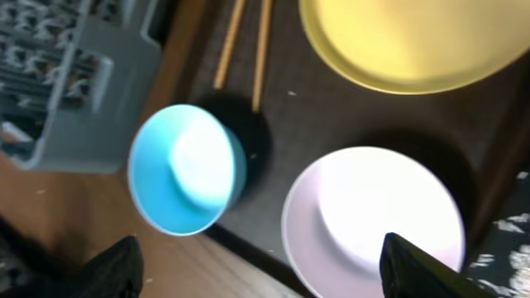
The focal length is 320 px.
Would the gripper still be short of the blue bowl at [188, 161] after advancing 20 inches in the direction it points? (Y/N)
N
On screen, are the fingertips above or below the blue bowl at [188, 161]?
below
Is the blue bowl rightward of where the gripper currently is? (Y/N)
N
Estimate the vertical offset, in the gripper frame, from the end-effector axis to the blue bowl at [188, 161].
3.5 inches down
